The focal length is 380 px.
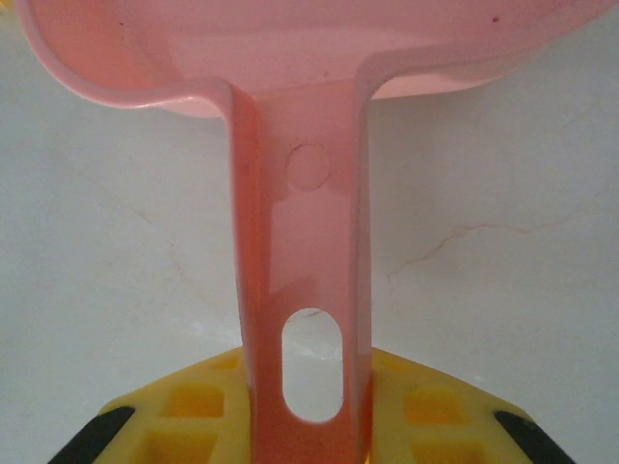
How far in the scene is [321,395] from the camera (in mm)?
148

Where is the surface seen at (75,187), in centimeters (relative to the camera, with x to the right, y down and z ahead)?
(-9.5, -1.9, 15.5)

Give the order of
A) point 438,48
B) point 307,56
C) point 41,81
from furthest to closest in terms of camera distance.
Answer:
point 41,81
point 307,56
point 438,48

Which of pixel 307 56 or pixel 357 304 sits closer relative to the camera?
pixel 357 304

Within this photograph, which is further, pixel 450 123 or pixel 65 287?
pixel 65 287

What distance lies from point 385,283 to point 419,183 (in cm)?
3.7

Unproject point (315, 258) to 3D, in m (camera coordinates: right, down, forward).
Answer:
(0.002, 0.005, 0.073)

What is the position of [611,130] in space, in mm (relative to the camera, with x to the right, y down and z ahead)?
(92, -30, 113)

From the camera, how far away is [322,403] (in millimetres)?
148

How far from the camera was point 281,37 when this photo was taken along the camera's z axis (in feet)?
0.361

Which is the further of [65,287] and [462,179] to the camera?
[65,287]

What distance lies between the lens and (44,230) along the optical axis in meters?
0.162

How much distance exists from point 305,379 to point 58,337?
11.4cm

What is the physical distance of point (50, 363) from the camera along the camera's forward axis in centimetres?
17.4

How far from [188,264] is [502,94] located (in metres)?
0.126

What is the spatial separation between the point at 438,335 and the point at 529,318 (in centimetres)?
3.0

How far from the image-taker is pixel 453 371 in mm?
136

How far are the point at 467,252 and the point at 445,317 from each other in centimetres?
2.4

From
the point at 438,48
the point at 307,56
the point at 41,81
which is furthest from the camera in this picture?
the point at 41,81

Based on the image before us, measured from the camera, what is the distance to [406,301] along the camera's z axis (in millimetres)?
135

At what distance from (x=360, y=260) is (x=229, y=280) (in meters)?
0.088

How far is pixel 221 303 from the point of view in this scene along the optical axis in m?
0.150

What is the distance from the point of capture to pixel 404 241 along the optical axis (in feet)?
0.432
